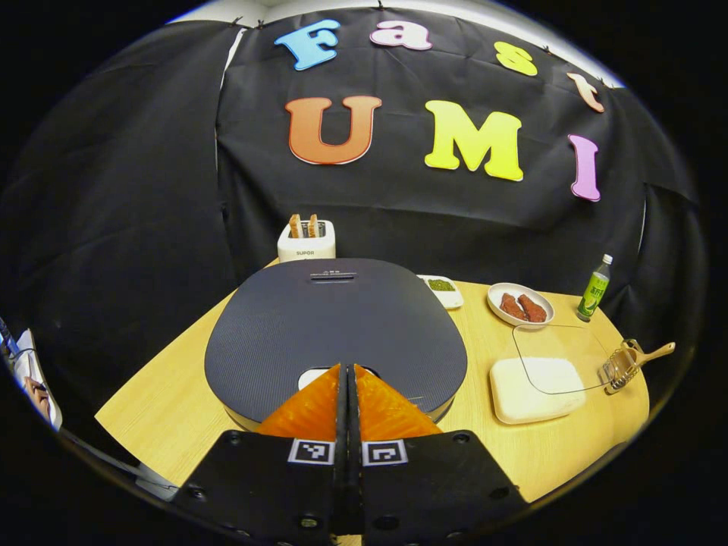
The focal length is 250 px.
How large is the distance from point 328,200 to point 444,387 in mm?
714

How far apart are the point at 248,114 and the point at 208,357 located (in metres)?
0.891

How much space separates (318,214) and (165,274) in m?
0.594

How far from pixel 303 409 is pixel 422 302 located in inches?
6.21

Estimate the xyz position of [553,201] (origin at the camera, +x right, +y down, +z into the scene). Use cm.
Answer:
(67.0, -28.9, 61.8)

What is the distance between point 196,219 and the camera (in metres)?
0.671

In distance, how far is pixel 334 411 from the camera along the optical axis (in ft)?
0.296

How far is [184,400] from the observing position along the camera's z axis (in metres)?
0.238

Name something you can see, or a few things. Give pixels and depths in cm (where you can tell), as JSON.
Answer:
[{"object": "rice cooker", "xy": [335, 326], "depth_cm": 18.7}, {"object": "pale button", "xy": [311, 377]}]

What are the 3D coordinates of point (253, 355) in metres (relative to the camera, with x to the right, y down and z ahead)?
(-0.080, 0.068, 0.152)

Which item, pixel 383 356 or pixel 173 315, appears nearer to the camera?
pixel 383 356

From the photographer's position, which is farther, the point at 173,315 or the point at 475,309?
the point at 173,315

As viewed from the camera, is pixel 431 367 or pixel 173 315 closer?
pixel 431 367

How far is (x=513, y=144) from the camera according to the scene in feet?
1.913

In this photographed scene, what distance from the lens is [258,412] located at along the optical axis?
114 mm

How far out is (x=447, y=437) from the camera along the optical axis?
0.062 m

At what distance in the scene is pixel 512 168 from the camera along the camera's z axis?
62.4 centimetres

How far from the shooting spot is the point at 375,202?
735mm
